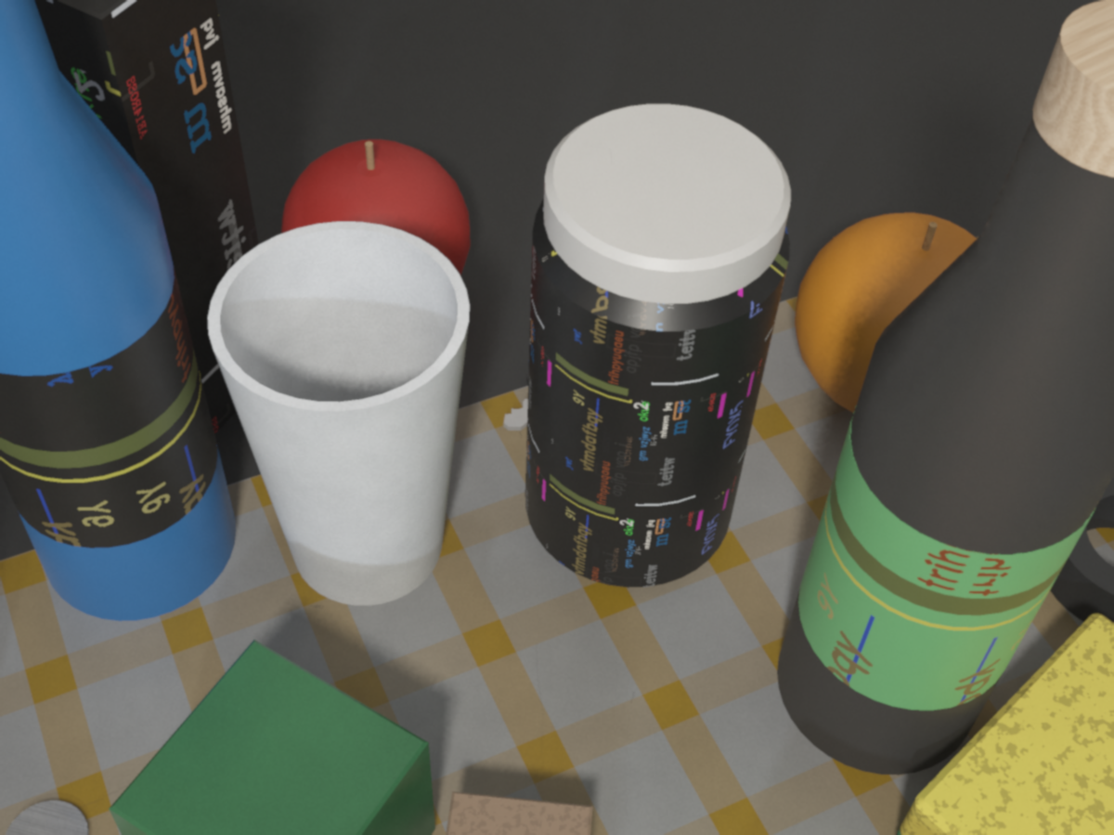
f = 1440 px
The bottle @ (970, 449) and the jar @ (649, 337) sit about 0.086 m from each other.
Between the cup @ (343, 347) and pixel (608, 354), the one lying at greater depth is the cup @ (343, 347).
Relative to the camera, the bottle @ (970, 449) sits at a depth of 0.305 m.
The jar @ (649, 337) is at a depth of 0.355 m.
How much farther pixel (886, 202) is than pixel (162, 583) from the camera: 0.141 m.
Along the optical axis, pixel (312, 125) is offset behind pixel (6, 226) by 0.266 m.
